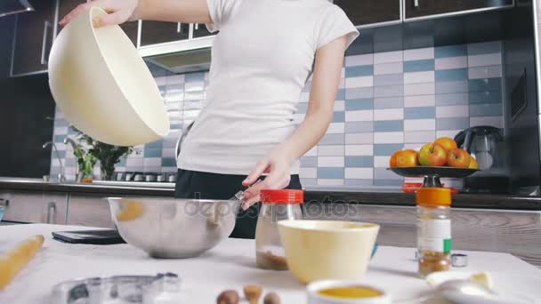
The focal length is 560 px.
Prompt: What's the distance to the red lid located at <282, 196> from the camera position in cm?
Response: Approx. 90.1 centimeters

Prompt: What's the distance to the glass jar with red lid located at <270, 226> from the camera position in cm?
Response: Approx. 93.1 centimeters

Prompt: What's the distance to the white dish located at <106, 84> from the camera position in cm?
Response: Approx. 91.2 centimeters

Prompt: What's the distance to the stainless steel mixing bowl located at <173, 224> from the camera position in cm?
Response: Approx. 90.7 centimeters

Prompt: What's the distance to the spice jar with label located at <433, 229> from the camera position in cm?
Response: Approx. 85.2 centimeters

